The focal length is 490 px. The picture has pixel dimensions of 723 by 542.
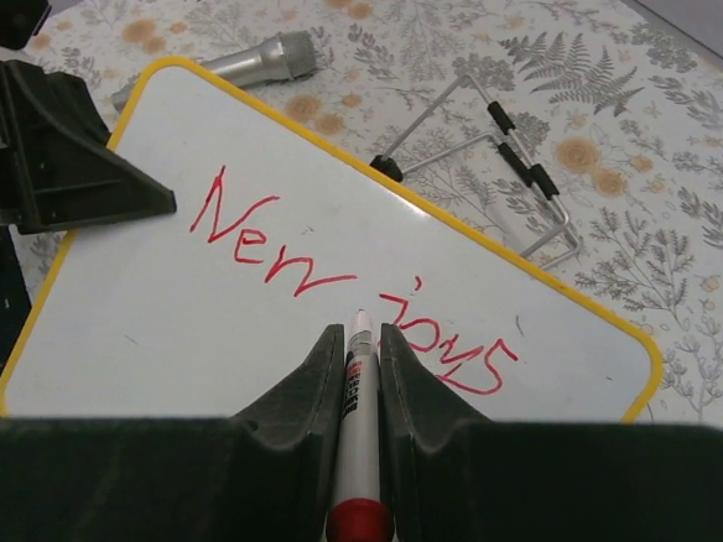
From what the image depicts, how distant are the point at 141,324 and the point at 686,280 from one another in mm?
418

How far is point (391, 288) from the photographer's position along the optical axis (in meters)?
0.281

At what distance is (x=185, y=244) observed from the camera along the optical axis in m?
0.300

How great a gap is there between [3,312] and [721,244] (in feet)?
2.186

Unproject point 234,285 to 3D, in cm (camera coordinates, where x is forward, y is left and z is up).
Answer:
(29.7, 7.7, -0.9)

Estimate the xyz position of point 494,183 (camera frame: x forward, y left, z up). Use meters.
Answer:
(0.460, -0.126, 0.083)

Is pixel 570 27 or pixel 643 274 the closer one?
pixel 643 274

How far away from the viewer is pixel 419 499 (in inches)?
2.02

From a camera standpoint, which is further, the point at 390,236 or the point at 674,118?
the point at 674,118

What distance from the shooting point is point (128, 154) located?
300 millimetres

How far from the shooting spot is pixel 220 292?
298mm

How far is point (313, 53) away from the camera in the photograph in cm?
53.4

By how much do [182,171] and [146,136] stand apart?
0.102ft

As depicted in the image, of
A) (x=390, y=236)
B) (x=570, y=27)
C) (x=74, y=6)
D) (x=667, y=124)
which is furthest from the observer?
(x=74, y=6)

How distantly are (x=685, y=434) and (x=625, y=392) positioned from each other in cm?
26.6

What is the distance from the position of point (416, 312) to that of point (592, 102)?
346 mm

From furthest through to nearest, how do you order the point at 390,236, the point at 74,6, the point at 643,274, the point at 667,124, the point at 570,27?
the point at 74,6 > the point at 570,27 > the point at 667,124 > the point at 643,274 > the point at 390,236

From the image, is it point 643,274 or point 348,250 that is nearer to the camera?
point 348,250

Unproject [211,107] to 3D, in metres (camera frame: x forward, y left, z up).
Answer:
(0.289, 0.089, 0.097)

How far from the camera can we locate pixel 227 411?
30.2cm

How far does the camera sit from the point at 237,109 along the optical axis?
0.287 meters

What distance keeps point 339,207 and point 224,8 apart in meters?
0.488

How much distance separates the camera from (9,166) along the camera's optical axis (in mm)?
290
